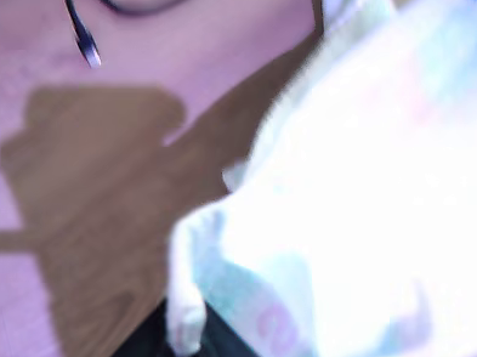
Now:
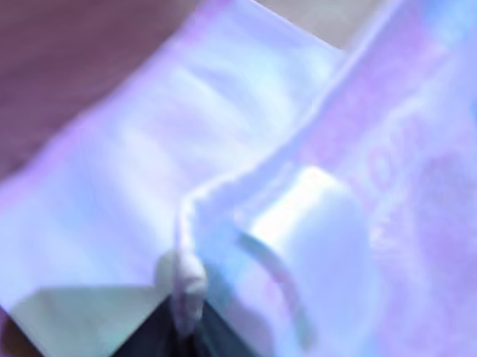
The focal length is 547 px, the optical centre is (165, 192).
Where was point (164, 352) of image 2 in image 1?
on the gripper
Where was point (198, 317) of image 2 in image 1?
on the gripper
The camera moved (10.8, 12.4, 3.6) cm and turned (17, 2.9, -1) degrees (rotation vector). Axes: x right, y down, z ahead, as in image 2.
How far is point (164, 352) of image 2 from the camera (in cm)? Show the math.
In image 1: it moves with the camera, so can't triangulate
Depth ≈ 10.2 cm
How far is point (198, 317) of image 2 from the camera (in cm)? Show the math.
In image 1: it moves with the camera, so can't triangulate
Depth ≈ 11.7 cm
